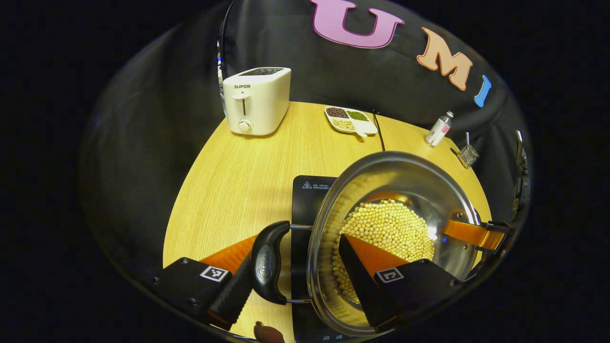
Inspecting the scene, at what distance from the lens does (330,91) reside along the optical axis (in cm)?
48.8

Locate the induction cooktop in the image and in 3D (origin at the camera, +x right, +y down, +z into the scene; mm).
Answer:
(310, 190), at (7, 26, 225)

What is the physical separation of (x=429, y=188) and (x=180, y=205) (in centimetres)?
42.3

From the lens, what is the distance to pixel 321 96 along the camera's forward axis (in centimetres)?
51.4

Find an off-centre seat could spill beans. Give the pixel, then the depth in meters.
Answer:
(386,238), 0.158 meters

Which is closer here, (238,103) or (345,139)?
(238,103)

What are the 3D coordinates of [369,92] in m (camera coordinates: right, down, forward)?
(0.242, -0.360, 0.464)

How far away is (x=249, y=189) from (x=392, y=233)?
237 mm

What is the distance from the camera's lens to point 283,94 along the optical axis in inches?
13.70

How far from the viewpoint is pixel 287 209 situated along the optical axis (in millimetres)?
239

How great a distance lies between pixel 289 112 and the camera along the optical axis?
0.443 m

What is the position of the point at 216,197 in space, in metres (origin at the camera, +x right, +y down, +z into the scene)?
(-0.157, 0.045, 0.232)

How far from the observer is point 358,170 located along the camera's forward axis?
0.475 feet

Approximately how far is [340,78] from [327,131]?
0.276m

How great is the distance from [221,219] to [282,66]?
0.566m

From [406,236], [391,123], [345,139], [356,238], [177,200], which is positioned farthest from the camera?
[391,123]

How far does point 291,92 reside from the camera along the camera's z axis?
508 millimetres

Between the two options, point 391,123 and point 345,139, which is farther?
point 391,123

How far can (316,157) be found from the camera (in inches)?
12.77
